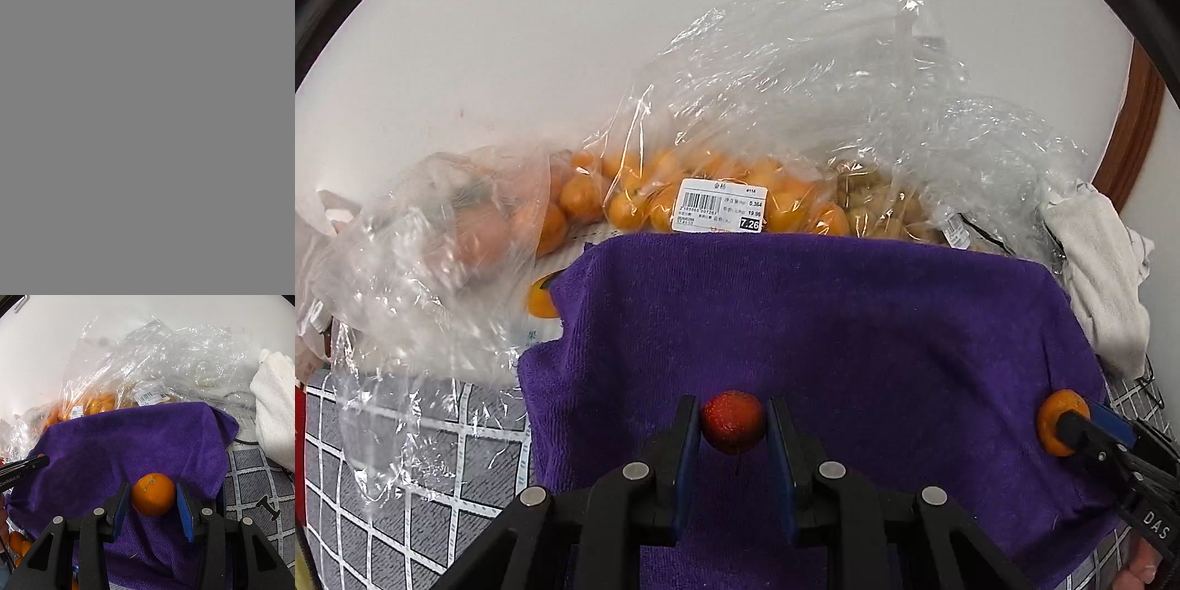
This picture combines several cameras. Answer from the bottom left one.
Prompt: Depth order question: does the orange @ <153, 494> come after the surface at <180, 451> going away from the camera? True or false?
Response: False.

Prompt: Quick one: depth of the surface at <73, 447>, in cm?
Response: It's roughly 23.1 centimeters from the lens.

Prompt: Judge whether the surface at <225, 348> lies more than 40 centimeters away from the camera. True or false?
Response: False.

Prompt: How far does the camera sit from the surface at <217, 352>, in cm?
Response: That's 19.1 centimeters.

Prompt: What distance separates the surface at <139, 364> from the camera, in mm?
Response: I'd estimate 247 millimeters.

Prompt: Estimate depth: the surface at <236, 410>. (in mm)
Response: It's about 195 millimeters away.

